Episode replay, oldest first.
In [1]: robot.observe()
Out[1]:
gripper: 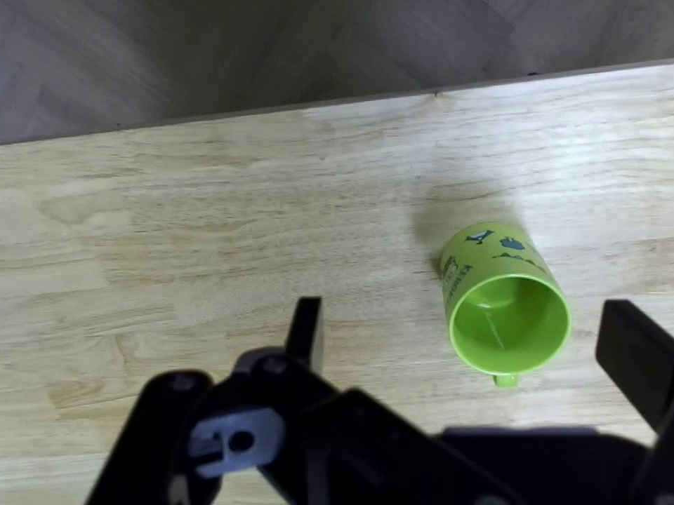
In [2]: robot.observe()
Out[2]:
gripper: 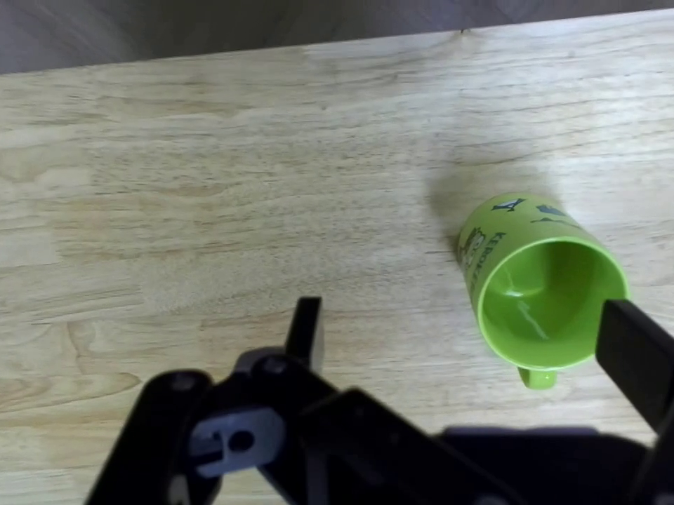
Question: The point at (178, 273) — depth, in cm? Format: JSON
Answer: {"result_cm": 40.4}

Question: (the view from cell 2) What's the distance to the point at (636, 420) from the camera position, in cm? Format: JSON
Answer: {"result_cm": 41.4}

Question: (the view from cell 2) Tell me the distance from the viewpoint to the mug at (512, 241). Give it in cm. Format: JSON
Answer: {"result_cm": 28.0}

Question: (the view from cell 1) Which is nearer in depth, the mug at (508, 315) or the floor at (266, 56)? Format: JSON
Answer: {"result": "mug"}

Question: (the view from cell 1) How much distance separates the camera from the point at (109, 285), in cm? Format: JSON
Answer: {"result_cm": 48.7}

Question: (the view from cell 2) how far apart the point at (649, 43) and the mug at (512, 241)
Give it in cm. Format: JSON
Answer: {"result_cm": 16.3}

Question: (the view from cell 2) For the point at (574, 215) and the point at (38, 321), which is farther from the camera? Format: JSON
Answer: {"result": "point at (38, 321)"}

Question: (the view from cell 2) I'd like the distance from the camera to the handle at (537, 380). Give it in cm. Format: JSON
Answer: {"result_cm": 32.3}

